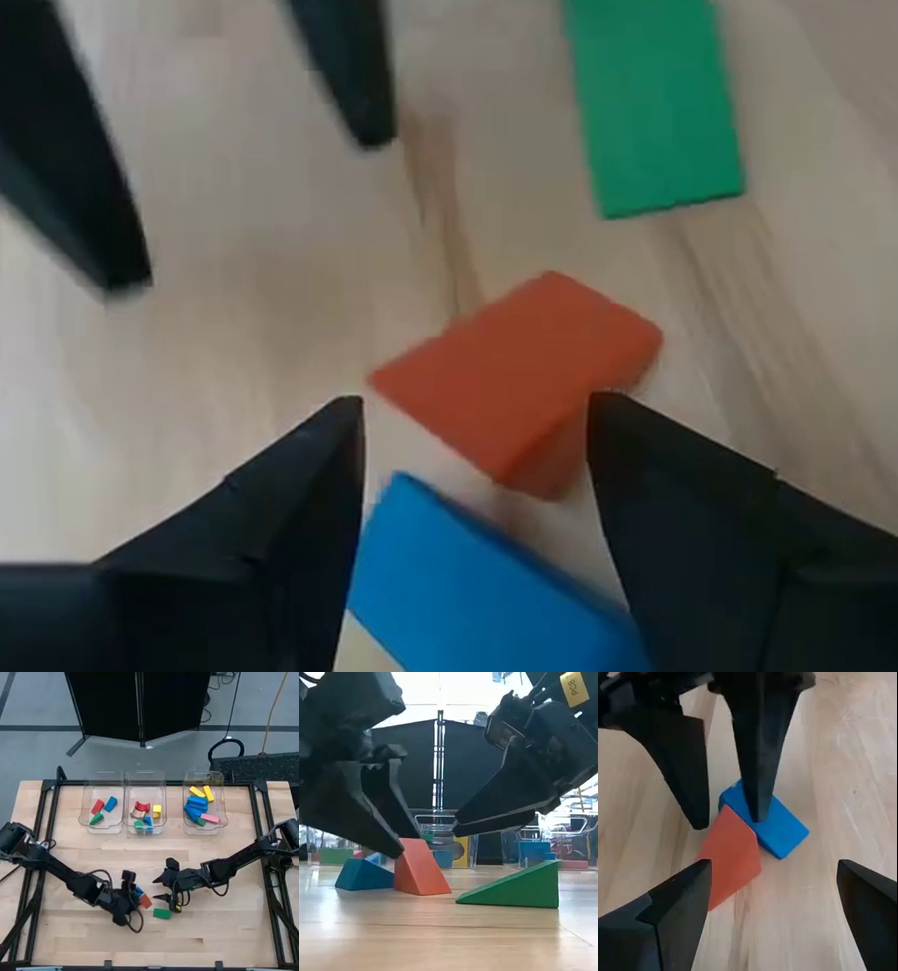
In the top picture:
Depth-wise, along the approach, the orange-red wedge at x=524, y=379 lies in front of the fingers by 1.8 cm.
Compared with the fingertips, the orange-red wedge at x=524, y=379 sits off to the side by 1.0 cm right.
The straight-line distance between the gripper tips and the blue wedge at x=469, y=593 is 2.9 cm.
